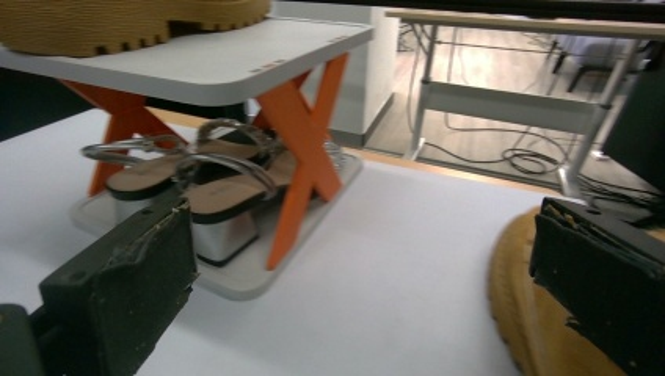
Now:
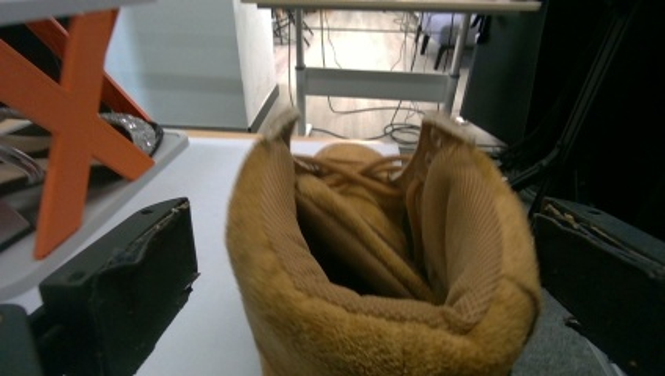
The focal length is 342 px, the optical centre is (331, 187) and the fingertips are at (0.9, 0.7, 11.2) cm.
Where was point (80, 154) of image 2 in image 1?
[309, 179]
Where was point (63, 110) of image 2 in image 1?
[309, 142]
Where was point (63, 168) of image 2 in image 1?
[298, 192]
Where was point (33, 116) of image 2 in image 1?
[294, 148]
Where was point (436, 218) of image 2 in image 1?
out of view
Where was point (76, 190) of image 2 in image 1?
[299, 210]
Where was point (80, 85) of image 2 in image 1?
[322, 120]
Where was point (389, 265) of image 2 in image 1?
out of view
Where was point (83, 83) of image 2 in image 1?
[323, 118]
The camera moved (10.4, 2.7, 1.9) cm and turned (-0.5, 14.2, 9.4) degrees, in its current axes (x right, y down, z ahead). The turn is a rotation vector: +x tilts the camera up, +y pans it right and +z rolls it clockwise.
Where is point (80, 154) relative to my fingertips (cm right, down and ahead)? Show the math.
Same point in image 1: (309, 179)
Lens distortion: small
With the camera's turn undone = (309, 179) rotated by (0.5, -14.2, -9.4) degrees = (220, 187)
Parallax in x = 220 - 80 = 140 px
Pixels from centre = 220 - 331 = -111 px
Depth = (focal length · move right - pixels from centre · move ahead) / parallax = (342 · 10.4 - (-111) · 1.9) / 140 = (3556.8 - (-210.9)) / 140 = 3767.7 / 140 = 26.9 cm
Right of the camera ≈ -20.0 cm
Down from the camera ≈ -2.6 cm
Offset = (right, down, depth) - fingertips = (-20.0, -2.6, 26.9) - (0.9, 0.7, 11.2) = (-20.9, -3.3, 15.7) cm
Between the fingers? no
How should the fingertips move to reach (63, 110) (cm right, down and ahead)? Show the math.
Same point in image 1: (309, 142)
Lens distortion: small
With the camera's turn undone = (309, 142) rotated by (0.5, -14.2, -9.4) degrees = (213, 148)
Parallax in x = 213 - 63 = 150 px
Pixels from centre = 213 - 331 = -118 px
Depth = (focal length · move right - pixels from centre · move ahead) / parallax = (342 · 10.4 - (-118) · 1.9) / 150 = (3556.8 - (-224.2)) / 150 = 3781 / 150 = 25.2 cm
Right of the camera ≈ -20.0 cm
Down from the camera ≈ -5.8 cm
Offset = (right, down, depth) - fingertips = (-20.0, -5.8, 25.2) - (0.9, 0.7, 11.2) = (-20.9, -6.5, 14.0) cm
Between the fingers? no
